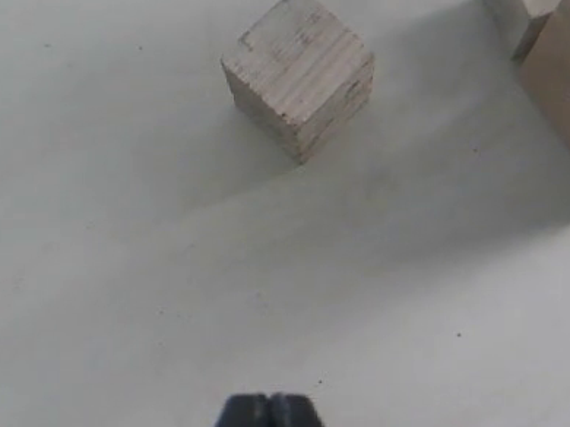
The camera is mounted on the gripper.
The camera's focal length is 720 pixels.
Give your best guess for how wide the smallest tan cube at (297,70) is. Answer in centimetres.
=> roughly 6.4 cm
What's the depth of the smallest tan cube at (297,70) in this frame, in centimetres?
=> The camera is 31.9 cm from the smallest tan cube at (297,70).
